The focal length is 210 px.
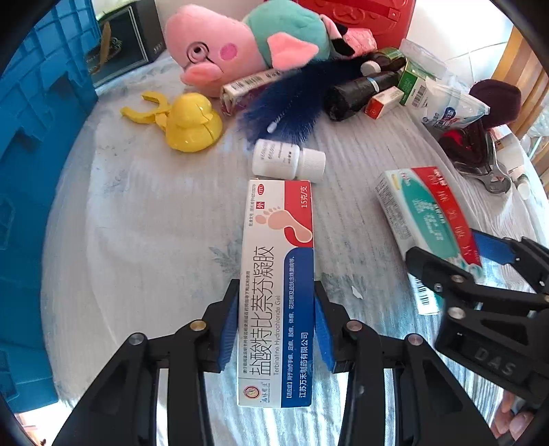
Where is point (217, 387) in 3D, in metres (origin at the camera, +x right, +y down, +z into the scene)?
(-0.036, 0.096, 0.100)

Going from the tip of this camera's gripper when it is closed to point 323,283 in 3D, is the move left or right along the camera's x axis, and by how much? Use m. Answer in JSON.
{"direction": "right", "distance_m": 0.031}

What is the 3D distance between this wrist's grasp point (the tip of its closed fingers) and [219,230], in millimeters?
52

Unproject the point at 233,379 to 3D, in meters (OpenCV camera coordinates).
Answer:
(-0.025, 0.090, 0.103)

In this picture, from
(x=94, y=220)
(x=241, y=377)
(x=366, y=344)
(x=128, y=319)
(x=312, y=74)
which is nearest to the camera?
(x=366, y=344)

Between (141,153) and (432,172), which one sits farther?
(141,153)

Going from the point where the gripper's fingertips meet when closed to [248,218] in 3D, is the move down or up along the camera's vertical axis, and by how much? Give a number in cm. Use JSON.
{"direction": "up", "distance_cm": 4.2}

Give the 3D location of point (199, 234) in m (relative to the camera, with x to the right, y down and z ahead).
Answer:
(-0.052, 0.002, 0.138)

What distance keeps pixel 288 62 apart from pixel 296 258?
159 millimetres

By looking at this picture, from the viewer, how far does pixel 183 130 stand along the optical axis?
14.7cm

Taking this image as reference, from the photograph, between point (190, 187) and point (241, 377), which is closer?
point (241, 377)

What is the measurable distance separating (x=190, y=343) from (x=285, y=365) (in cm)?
4.9

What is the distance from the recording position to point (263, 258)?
4.31 inches

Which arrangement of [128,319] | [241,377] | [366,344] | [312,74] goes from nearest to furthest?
1. [366,344]
2. [241,377]
3. [128,319]
4. [312,74]

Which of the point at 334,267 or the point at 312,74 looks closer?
the point at 334,267

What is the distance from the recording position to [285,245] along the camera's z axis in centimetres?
11.1

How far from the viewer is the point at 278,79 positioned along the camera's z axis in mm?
167

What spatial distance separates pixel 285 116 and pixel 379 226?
0.123 meters

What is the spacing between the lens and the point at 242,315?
100mm

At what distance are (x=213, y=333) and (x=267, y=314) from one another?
0.033m

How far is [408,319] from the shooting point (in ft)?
0.378

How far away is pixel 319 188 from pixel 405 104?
208 millimetres

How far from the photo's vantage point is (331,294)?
124mm

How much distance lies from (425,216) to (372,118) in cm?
13.3

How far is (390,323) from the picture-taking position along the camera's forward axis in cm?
11.5

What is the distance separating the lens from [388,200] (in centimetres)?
13.4

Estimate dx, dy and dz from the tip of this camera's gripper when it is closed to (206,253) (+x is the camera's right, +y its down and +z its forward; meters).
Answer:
(-0.045, -0.020, 0.002)
